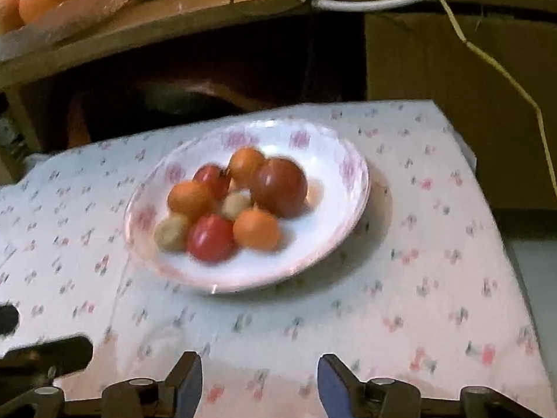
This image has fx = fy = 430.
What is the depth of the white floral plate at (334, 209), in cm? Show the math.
True size ≈ 17.4 cm
Edges: (146, 266), (351, 142)
Size in the image = √((351 − 146)² + (266 − 142)²) = 240 px
Distance = focal length × true size / size in the image = 430 × 17.4 / 240 = 31.2 cm
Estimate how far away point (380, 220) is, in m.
0.302
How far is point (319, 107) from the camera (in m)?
0.413
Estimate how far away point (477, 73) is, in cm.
36.2
